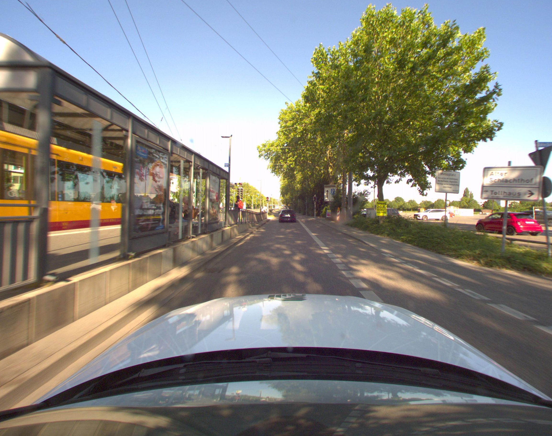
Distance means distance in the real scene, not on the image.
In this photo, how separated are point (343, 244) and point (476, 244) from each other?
15.0 feet

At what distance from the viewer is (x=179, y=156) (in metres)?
6.06

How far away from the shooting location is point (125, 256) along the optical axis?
4624mm

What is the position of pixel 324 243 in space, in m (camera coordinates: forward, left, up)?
(10.48, -2.20, -1.11)

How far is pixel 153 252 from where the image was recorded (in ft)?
16.9

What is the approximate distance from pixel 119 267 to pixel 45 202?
1.50m

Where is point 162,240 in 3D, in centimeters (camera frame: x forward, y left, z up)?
(544, 258, -49)

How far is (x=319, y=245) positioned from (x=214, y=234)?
4379mm

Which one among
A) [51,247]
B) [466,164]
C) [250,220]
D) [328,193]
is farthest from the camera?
[328,193]

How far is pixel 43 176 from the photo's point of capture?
9.23 feet

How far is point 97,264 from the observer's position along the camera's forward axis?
157 inches

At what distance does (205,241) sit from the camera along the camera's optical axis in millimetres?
7827

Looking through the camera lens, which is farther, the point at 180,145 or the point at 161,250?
the point at 180,145

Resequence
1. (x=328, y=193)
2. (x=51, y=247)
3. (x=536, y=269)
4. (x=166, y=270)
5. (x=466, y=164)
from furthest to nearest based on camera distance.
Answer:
(x=328, y=193)
(x=466, y=164)
(x=536, y=269)
(x=166, y=270)
(x=51, y=247)

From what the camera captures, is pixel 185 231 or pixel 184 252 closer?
pixel 184 252

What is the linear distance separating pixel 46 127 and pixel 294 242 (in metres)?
9.20

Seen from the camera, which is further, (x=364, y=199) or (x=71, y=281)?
(x=364, y=199)

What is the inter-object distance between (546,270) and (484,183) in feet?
8.89

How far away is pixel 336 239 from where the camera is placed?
11.6 meters

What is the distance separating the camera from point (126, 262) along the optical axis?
13.8 ft

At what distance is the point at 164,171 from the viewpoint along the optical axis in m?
5.40

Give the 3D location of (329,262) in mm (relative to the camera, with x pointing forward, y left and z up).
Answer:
(6779, -1560, -1254)

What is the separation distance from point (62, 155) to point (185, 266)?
605 centimetres
